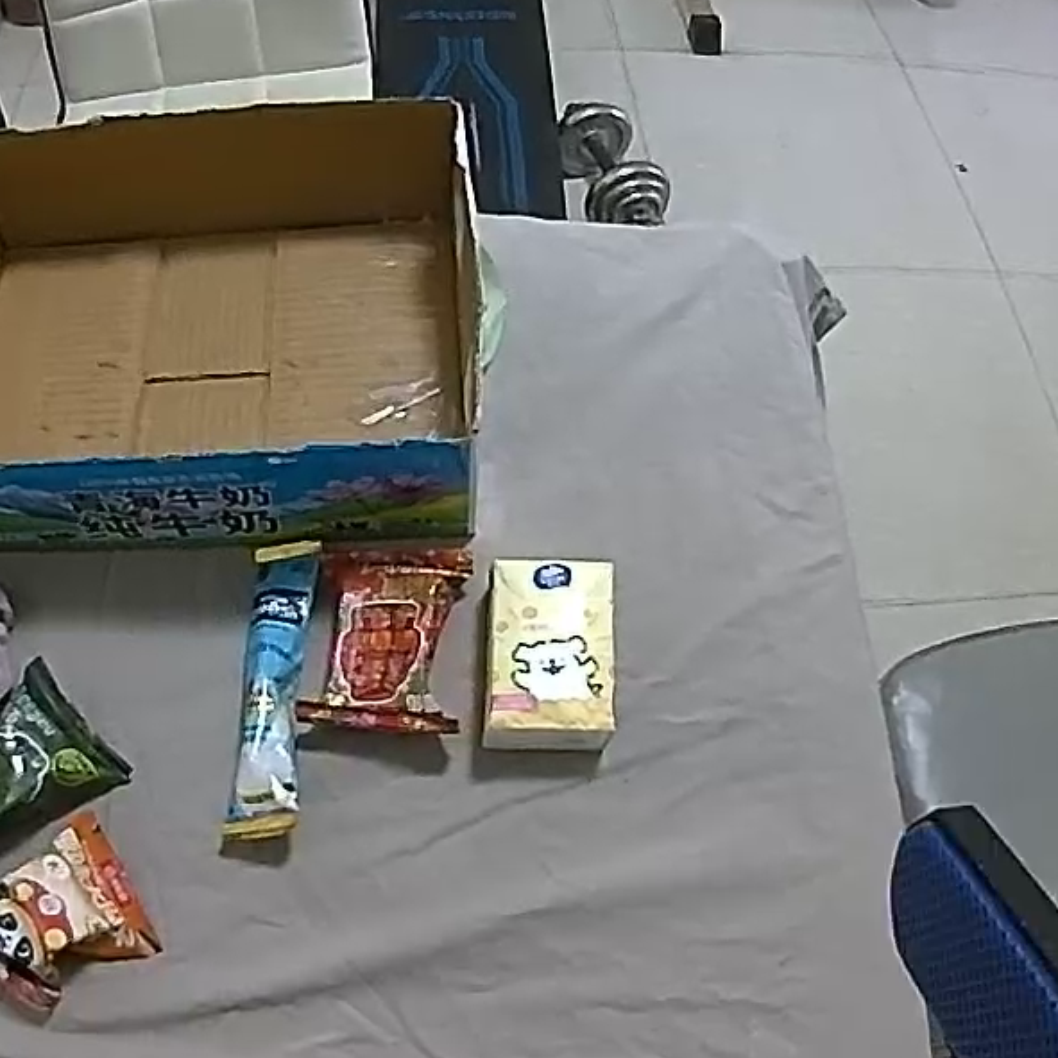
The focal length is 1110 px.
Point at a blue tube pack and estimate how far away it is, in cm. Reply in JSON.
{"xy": [273, 699], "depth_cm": 58.1}
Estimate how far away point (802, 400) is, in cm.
69.1
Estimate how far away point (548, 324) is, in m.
0.72
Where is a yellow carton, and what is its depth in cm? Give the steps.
Position in the image: (550, 657)
Opposite edges: (483, 653), (614, 656)
Span in the image = √((614 − 483)² + (656 − 653)²) = 131 px
Real span ≈ 7.0 cm
Distance = focal length × real span / span in the image = 1110 × 7.0 / 131 = 59.3 cm
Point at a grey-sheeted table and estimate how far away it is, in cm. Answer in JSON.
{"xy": [532, 985], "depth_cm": 51.7}
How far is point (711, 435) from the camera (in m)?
0.68
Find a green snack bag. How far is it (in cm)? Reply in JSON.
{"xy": [4, 765], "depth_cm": 55.1}
